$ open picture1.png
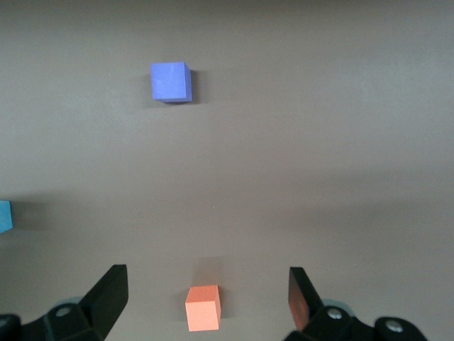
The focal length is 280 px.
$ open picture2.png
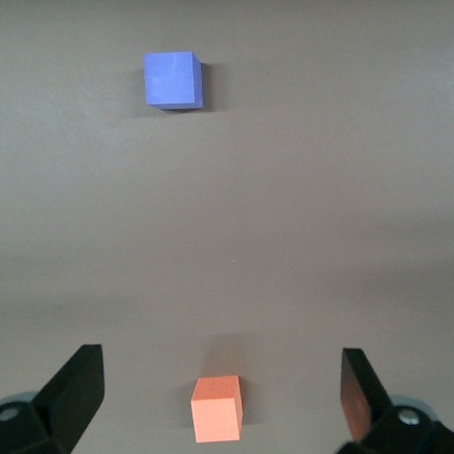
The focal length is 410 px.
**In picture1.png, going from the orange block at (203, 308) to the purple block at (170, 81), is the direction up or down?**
up

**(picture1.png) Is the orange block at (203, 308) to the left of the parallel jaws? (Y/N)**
Y

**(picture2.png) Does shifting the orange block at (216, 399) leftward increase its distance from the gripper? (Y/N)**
Y

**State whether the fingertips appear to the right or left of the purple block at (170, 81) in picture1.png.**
right

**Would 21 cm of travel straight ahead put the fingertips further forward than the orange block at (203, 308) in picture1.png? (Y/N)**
N

